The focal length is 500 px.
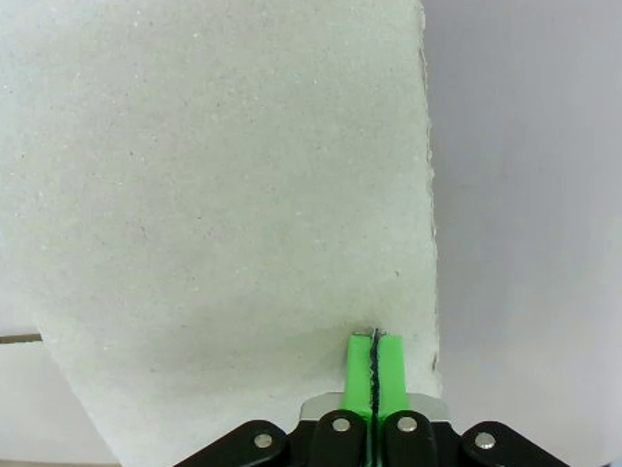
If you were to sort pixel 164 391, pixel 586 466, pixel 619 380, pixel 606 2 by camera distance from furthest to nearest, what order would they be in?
pixel 586 466 > pixel 619 380 > pixel 606 2 > pixel 164 391

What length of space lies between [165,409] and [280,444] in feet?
0.21

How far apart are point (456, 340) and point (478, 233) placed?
0.226 feet

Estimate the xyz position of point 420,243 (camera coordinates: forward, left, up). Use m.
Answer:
(0.125, -0.027, -0.002)

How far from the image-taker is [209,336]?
0.432ft

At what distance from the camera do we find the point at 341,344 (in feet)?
0.45

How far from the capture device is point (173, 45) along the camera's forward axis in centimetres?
9.7

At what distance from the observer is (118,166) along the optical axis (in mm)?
108

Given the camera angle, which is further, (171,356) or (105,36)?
(171,356)

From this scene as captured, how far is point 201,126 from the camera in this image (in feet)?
0.35

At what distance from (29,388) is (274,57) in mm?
286

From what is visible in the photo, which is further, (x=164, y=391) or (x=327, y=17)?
(x=164, y=391)

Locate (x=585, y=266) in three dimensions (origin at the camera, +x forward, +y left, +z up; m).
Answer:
(0.252, -0.153, -0.019)

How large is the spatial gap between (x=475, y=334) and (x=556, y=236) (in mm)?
72

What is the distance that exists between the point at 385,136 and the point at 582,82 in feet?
0.49

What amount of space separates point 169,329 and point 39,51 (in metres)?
0.08

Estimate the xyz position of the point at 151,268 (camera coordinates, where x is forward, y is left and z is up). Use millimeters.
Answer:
(121, 40, -9)

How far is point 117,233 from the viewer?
11.5 centimetres

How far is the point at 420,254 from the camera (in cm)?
12.6

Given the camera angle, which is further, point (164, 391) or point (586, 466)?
point (586, 466)

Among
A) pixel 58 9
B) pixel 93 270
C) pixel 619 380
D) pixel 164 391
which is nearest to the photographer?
pixel 58 9

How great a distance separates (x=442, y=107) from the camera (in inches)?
8.20

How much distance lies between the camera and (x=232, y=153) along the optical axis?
0.359ft
